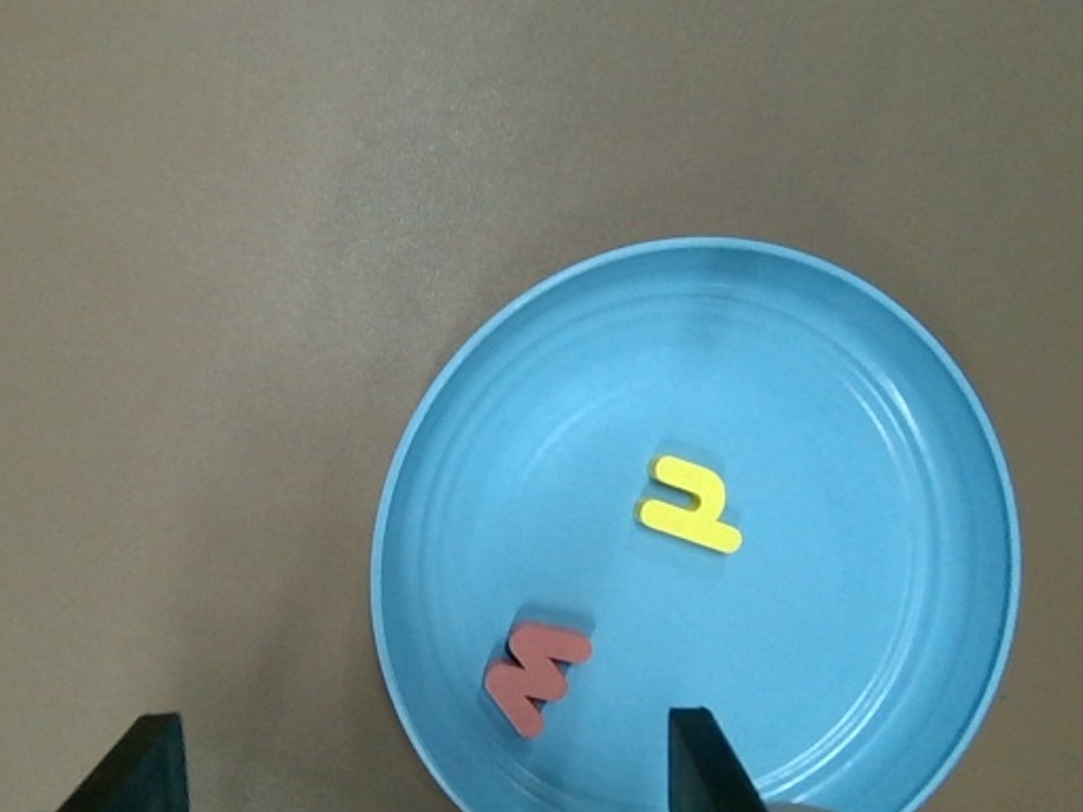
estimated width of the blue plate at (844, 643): 20 centimeters.
